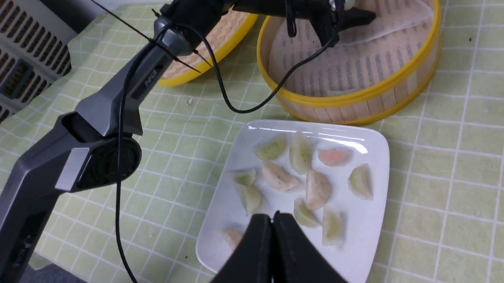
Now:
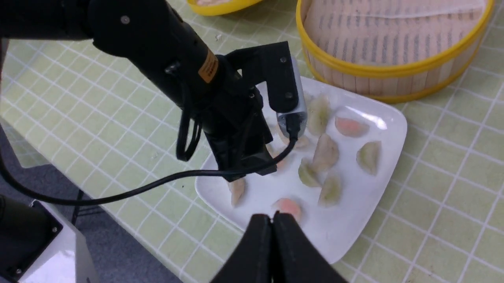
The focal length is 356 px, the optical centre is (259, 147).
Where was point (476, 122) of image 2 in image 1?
[455, 122]
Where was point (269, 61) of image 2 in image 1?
moved
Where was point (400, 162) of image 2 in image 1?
[392, 180]
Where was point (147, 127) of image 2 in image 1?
[141, 205]
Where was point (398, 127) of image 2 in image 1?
[380, 146]
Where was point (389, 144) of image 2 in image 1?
[376, 165]
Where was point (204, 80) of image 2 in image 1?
moved
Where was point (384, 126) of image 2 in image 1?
[365, 149]
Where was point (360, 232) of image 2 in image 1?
[372, 262]
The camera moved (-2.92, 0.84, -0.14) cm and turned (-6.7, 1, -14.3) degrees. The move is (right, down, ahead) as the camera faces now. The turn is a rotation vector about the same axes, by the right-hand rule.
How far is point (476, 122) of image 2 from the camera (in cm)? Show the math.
In image 1: (455, 122)
Lens distortion: small
With the camera's turn undone = (455, 122) rotated by (6.7, -1, 14.3) degrees = (454, 129)
Parallax in x = 454 - 476 = -22 px
Pixels from centre = 454 - 259 = 195 px
Depth = (focal length * move right - pixels from centre * move ahead) / parallax = (356 * (-2.92) - 195 * (-0.14)) / (-22) = (-1039.52 - (-27.3)) / (-22) = -1012.22 / (-22) = 46.0 cm
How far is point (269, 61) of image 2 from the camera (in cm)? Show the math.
In image 1: it moved, so can't triangulate
Estimated depth ~ 32.3 cm
